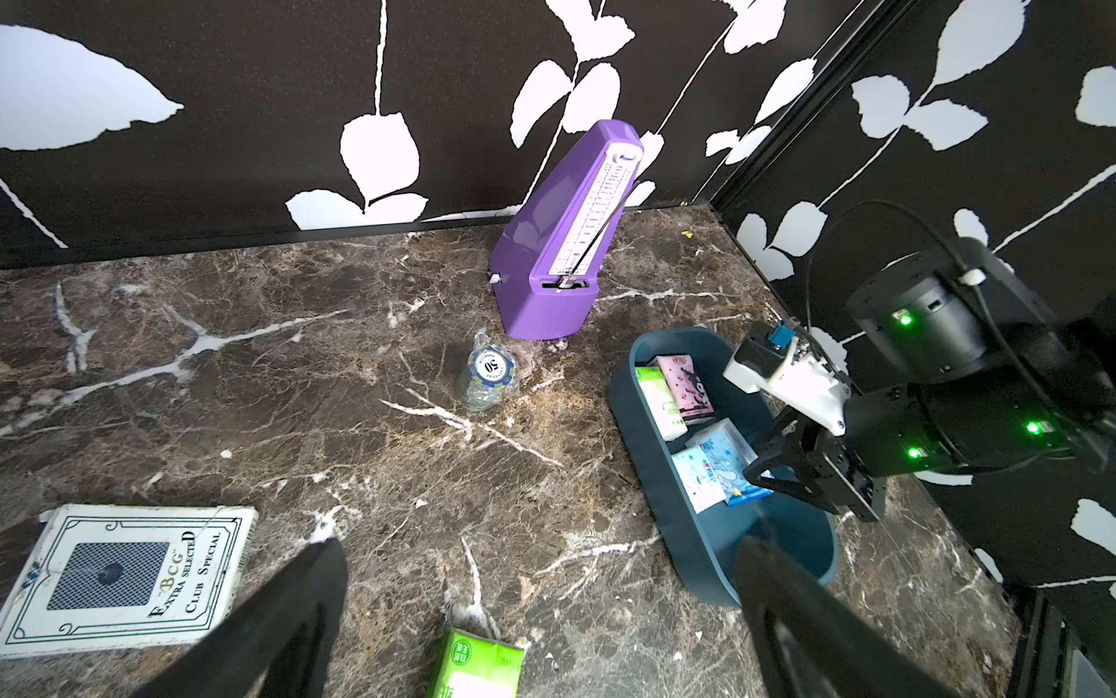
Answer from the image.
Estimate the purple metronome's real width, not how big it looks in the image. Tell me briefly. 9.8 centimetres, roughly.
From the purple metronome near (548, 255), how far is the green packet near (478, 670)? Tell me briefly. 29.4 centimetres
What does the purple metronome measure lengthwise? Answer in a sentence. I'd say 19.7 centimetres.
